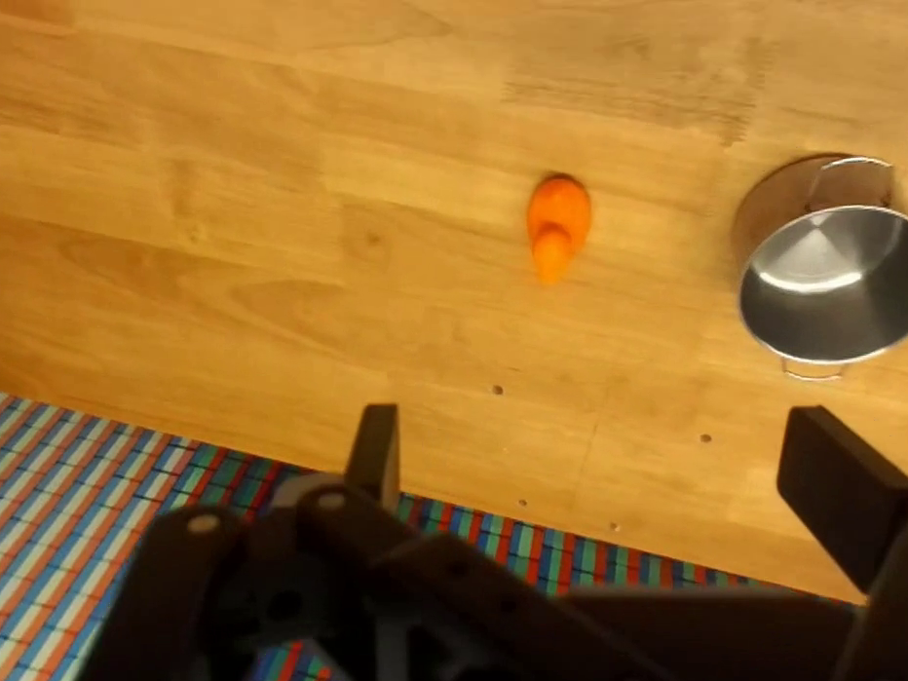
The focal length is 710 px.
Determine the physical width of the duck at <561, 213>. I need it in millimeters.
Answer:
approx. 38 mm
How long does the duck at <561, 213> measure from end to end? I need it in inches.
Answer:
approx. 2.5 in
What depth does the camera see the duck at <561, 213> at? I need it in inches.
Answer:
approx. 16.5 in
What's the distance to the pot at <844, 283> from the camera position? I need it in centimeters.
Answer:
approx. 42.4 cm
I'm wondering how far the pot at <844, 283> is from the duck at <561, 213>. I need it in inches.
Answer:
approx. 6.8 in
